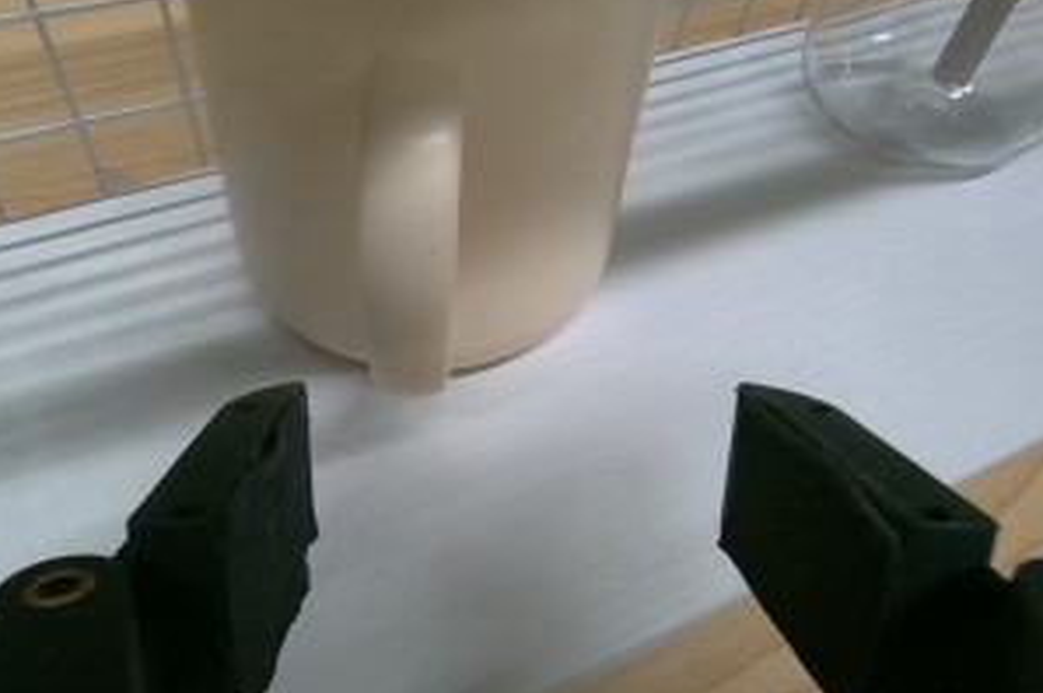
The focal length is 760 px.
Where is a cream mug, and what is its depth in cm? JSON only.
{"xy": [425, 96], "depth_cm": 8.7}
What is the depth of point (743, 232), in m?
0.19
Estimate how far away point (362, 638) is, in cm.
13.1
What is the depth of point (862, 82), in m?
0.20
